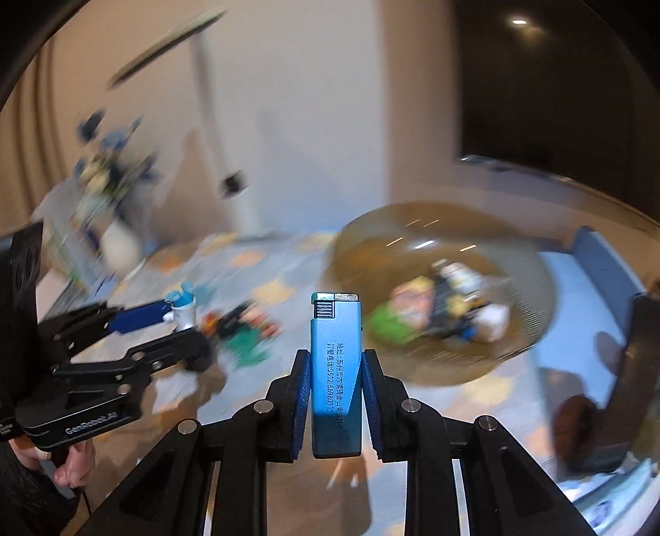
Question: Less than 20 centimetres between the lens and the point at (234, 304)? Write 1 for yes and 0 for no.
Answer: 0

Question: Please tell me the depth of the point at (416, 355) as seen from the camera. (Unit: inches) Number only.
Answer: 9.8

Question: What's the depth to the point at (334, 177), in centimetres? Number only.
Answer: 41.7

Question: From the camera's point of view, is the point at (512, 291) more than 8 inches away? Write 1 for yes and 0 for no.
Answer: 1

